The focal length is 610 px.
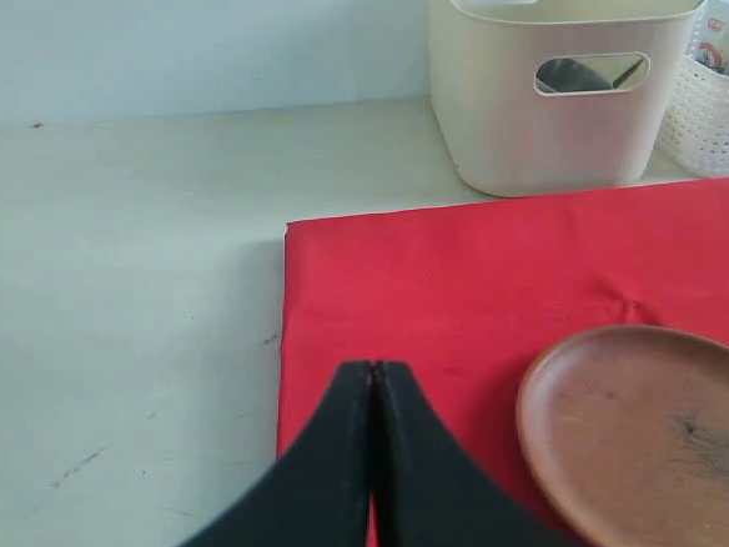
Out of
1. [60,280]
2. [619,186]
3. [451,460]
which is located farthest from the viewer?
[619,186]

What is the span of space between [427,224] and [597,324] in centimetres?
13.3

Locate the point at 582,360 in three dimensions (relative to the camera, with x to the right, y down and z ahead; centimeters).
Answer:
(11.0, 4.4, 31.3)

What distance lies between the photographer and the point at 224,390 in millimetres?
334

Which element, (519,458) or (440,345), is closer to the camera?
(519,458)

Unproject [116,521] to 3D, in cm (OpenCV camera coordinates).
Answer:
(-10.8, 10.8, 27.8)

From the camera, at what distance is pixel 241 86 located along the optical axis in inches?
24.52

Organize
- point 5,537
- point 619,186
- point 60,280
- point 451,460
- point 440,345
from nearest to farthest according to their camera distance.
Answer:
point 451,460 < point 5,537 < point 440,345 < point 60,280 < point 619,186

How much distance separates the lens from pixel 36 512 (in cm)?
28.3

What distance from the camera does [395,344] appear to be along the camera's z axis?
342mm

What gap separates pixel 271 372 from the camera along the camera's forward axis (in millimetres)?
342

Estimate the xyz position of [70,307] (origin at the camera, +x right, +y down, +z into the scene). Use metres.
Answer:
(-0.185, 0.021, 0.394)

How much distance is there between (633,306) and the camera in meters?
0.364

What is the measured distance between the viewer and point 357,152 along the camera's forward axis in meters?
0.554

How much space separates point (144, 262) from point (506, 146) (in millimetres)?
273

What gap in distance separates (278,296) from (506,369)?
0.494 ft

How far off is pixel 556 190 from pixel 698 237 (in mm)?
106

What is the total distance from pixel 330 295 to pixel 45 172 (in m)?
0.326

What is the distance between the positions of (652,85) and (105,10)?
18.67 inches

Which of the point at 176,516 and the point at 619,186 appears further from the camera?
the point at 619,186

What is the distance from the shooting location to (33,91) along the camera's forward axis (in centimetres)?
60.4

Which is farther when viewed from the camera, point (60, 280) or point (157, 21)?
point (157, 21)

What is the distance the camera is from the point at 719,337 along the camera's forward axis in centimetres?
34.2
